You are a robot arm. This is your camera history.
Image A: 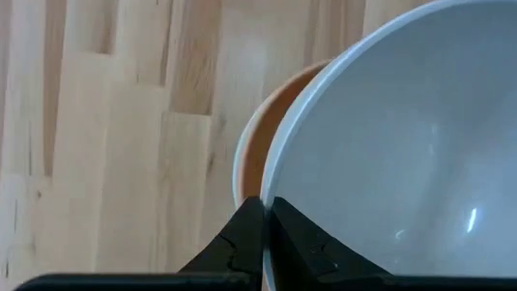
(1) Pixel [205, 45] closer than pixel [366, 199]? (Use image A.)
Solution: No.
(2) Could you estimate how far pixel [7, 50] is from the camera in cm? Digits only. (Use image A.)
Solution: 25.9
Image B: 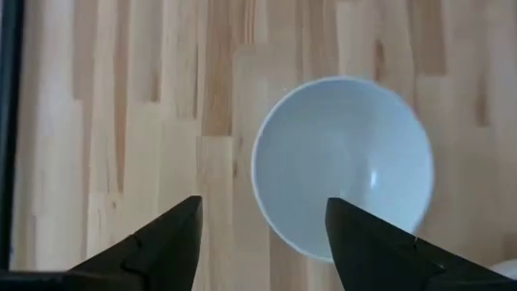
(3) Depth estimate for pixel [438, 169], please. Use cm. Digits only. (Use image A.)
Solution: 14.7
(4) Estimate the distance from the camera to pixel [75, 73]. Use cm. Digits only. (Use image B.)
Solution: 39.4
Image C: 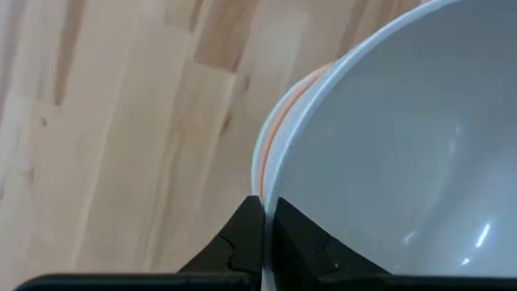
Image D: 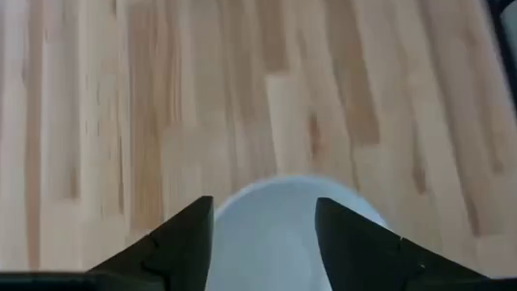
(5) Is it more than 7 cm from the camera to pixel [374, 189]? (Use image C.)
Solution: Yes.
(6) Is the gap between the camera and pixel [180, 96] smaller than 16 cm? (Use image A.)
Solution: No.
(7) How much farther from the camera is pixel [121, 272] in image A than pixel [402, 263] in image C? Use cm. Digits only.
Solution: 13.3
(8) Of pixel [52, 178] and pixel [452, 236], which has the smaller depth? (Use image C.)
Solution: pixel [452, 236]
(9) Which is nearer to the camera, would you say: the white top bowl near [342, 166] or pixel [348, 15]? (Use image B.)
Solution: white top bowl near [342, 166]
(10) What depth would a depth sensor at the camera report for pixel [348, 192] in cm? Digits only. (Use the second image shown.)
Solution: 32.2
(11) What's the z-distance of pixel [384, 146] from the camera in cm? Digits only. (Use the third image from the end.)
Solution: 29.2
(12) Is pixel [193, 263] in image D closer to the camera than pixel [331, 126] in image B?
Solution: Yes.
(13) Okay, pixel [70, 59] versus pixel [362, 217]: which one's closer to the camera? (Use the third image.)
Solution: pixel [362, 217]
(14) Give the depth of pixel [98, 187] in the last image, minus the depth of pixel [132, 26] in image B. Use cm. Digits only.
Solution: -6.5
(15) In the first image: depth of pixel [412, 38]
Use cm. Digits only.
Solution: 11.8
